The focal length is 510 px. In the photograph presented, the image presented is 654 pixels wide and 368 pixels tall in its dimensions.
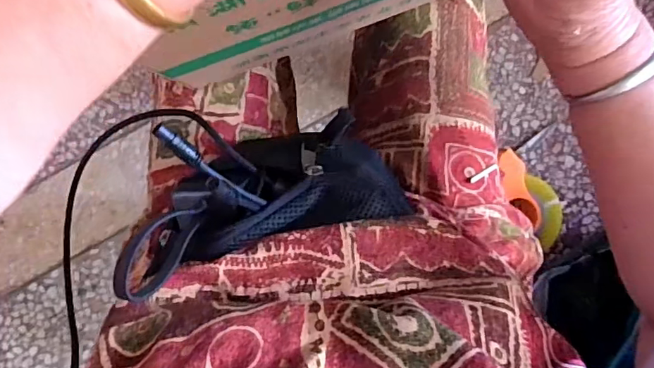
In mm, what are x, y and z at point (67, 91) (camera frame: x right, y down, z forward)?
(-98, -35, 193)

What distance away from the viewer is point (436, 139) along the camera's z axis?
18.24 inches

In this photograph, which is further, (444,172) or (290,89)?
(290,89)

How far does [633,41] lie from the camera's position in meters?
0.284

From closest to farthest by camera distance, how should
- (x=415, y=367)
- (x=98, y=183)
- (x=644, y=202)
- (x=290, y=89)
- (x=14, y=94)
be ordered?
1. (x=14, y=94)
2. (x=415, y=367)
3. (x=644, y=202)
4. (x=290, y=89)
5. (x=98, y=183)

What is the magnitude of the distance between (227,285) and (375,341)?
106 mm

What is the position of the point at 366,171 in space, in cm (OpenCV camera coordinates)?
(3.0, -0.9, 38.9)

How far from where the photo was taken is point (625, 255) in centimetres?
33.0

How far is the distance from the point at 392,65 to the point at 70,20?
1.117ft

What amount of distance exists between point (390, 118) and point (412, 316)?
0.234 meters

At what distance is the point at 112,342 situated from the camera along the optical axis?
291 millimetres

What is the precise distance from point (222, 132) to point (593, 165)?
31.4 cm

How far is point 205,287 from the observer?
1.102ft

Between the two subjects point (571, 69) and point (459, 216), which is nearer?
point (571, 69)

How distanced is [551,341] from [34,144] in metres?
0.302

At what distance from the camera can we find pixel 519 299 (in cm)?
34.1

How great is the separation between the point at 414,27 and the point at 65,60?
34.1 centimetres

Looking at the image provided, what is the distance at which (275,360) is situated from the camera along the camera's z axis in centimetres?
27.7

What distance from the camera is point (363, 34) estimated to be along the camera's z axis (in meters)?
0.501

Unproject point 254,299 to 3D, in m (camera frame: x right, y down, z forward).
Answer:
(-0.047, 0.075, 0.331)

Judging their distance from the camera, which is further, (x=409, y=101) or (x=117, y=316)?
(x=409, y=101)

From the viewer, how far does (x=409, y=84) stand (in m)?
0.469

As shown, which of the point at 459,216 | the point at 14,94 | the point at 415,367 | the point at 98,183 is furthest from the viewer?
the point at 98,183
